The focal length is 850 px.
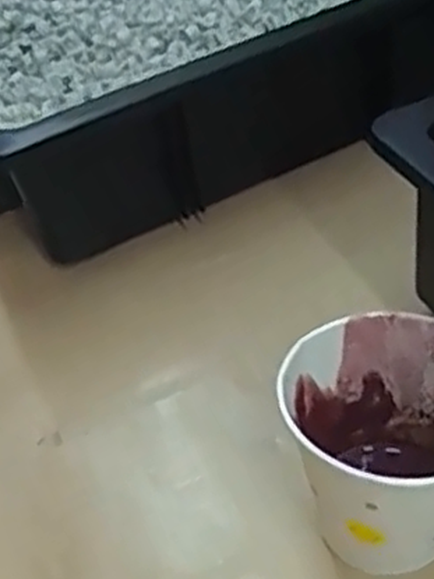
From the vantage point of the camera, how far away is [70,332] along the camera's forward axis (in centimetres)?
45.5

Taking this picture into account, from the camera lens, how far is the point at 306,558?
0.333m

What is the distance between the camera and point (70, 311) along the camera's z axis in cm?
46.5

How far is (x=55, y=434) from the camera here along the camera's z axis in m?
0.398

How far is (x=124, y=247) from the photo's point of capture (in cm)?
48.5

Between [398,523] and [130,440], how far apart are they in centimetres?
14.6

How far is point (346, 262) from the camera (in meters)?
0.438

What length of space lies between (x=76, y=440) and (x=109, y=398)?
0.088ft

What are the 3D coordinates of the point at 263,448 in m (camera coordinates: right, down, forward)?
(0.021, 0.072, 0.379)

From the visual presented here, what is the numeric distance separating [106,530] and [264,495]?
0.224 feet

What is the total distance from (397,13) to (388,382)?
0.231m

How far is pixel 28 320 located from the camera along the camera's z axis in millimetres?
466

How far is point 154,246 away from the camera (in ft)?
1.583

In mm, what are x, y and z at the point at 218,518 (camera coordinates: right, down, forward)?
(1, 97, 354)

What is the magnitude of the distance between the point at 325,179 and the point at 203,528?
225mm

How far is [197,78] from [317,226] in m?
0.101

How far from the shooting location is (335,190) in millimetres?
477

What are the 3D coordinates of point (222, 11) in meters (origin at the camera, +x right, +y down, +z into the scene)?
(0.004, -0.184, 0.590)
